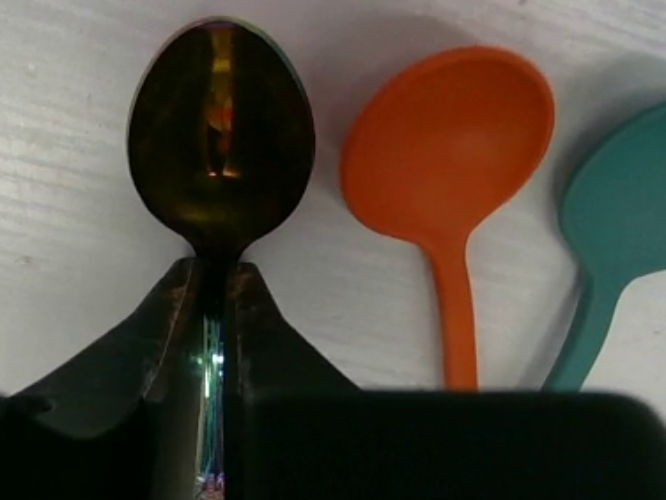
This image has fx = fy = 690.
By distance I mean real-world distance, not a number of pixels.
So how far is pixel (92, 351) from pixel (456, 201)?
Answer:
73 mm.
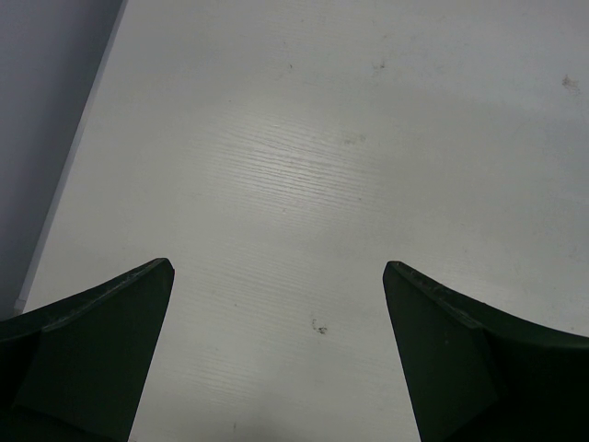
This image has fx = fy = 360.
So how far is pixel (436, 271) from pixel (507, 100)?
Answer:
189 mm.
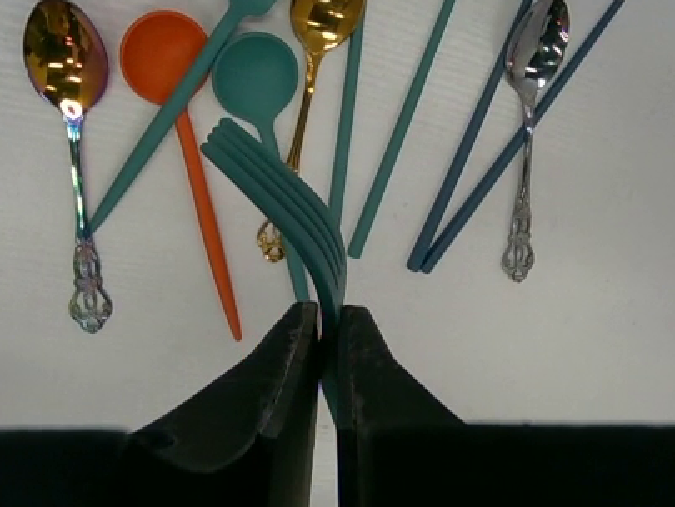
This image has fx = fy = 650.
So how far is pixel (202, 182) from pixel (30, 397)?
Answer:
147 mm.
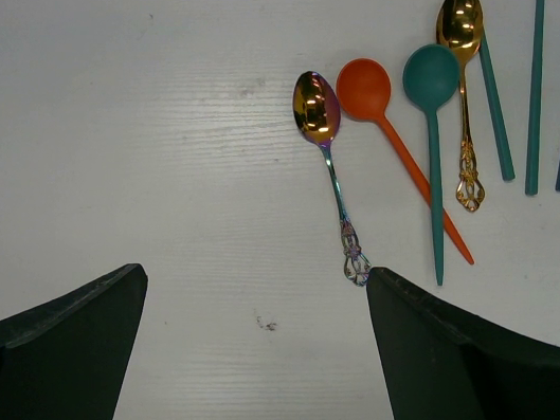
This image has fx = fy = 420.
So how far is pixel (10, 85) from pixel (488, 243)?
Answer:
404 mm.
